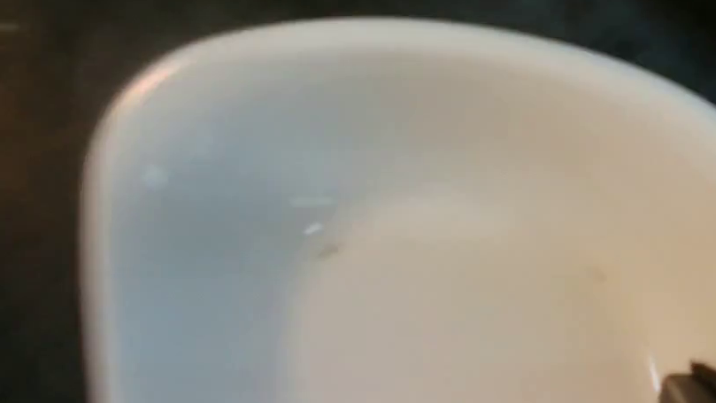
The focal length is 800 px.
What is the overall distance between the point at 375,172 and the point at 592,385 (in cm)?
5.8

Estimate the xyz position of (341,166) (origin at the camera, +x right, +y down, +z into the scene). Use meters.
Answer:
(-0.003, -0.007, 0.154)

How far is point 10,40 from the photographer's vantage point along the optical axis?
0.186 metres

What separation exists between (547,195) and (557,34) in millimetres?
32

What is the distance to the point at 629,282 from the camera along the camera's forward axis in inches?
5.57

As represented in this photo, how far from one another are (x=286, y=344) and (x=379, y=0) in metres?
0.071

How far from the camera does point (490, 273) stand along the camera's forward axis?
15.2 cm

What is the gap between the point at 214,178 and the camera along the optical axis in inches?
6.20

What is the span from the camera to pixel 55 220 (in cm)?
19.0

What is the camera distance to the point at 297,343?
6.49 inches

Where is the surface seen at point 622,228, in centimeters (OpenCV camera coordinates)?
(4.7, 0.5, 13.9)

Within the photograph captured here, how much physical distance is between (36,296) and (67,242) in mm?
16

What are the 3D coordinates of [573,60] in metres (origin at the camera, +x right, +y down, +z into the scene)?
(0.036, -0.024, 0.132)

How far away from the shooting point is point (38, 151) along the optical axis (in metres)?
0.189

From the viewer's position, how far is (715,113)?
0.127m

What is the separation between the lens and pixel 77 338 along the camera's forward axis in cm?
19.3

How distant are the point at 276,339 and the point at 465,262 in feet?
0.139

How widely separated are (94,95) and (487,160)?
0.292 ft
